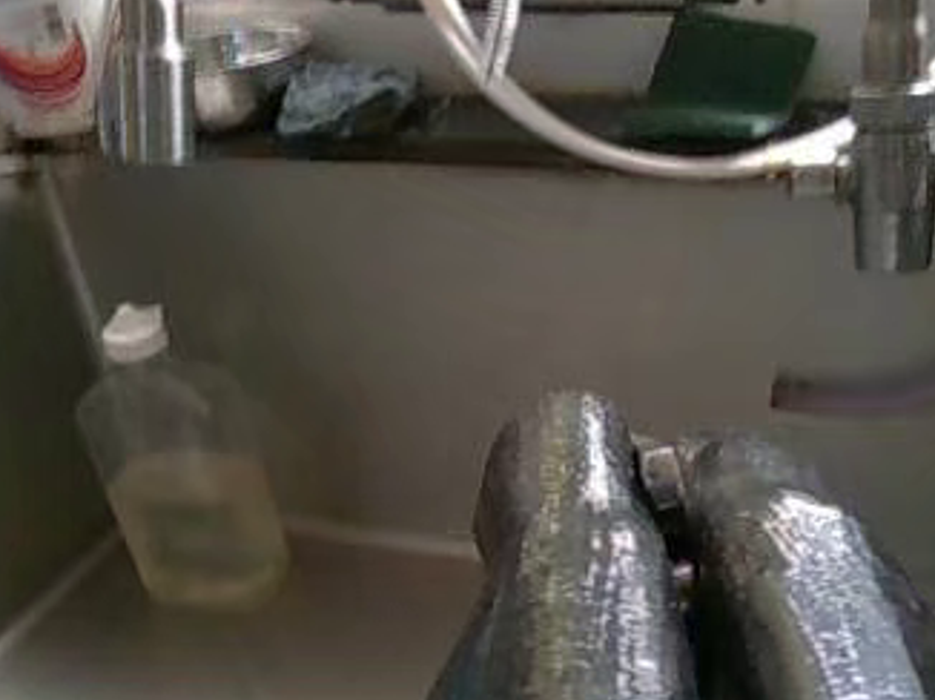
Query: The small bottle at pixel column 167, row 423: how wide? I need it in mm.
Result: 82 mm
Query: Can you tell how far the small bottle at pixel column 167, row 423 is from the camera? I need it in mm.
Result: 565 mm
